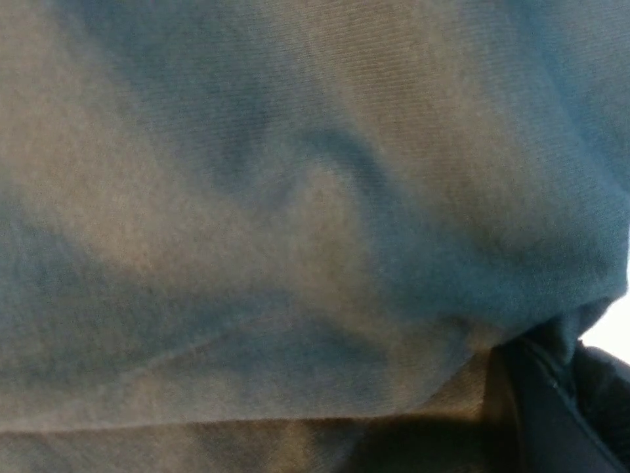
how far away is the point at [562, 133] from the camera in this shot About 5.1 inches from the camera.
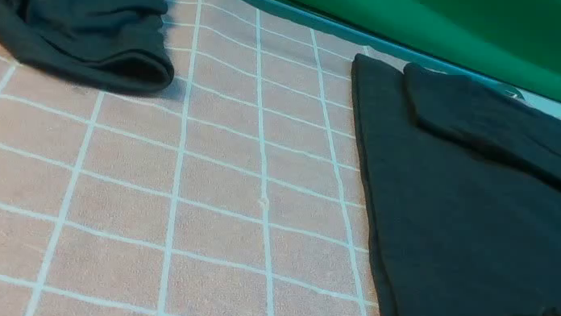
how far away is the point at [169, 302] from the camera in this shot About 11.8 inches from the camera.
